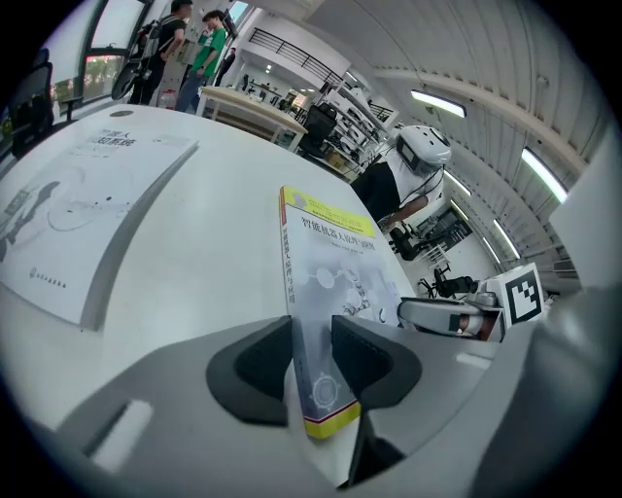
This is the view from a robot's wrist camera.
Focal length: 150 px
What distance is the surface at (396, 233) from the camera at, in inches? Just the number.
=> 71.6
How far away from the viewer does the yellow-banded book at pixel (335, 264) sit, in inches? Just the number.
=> 6.8
Estimate, in the real 3D scene, the distance from the surface at (226, 299) to the yellow-banded book at pixel (335, 264). (in inches) Just the number.
=> 4.8
Estimate how far from the lens the surface at (259, 255) is. (in inches) Just the number.
=> 5.2
